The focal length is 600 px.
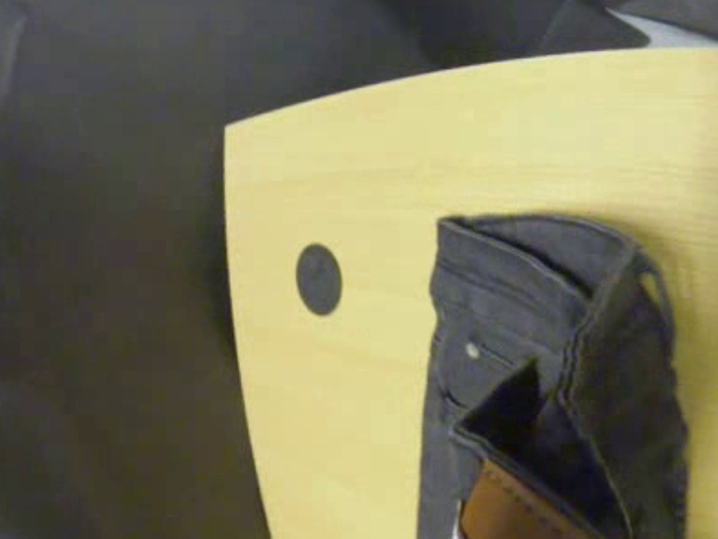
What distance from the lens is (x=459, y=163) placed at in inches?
12.20

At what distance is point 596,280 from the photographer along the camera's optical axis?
0.238 metres

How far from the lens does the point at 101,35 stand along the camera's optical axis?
41.2 cm

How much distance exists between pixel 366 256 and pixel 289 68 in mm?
260

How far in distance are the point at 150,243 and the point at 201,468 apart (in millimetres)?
219

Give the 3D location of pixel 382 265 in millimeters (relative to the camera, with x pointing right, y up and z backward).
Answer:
(14, 3, -358)

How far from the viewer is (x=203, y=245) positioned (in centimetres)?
49.0

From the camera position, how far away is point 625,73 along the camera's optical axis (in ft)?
0.772

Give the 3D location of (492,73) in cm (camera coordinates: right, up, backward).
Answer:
(6.3, 12.1, -29.3)

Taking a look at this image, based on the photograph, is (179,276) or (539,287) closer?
(539,287)

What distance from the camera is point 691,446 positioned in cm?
21.3

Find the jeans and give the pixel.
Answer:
[594, 428]

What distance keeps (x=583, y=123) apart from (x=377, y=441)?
259 mm

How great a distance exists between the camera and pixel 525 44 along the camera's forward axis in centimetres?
70.6

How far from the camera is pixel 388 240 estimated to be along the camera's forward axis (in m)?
0.353

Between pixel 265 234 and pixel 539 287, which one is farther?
pixel 265 234

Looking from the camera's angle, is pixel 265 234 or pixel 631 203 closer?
pixel 631 203

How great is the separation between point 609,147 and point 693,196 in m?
0.047
